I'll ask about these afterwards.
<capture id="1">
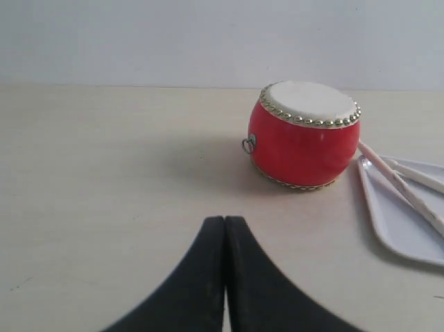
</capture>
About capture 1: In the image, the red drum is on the right.
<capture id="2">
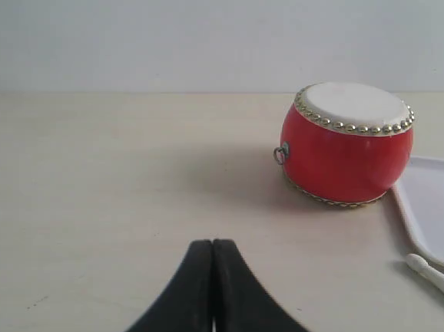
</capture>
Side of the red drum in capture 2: right.
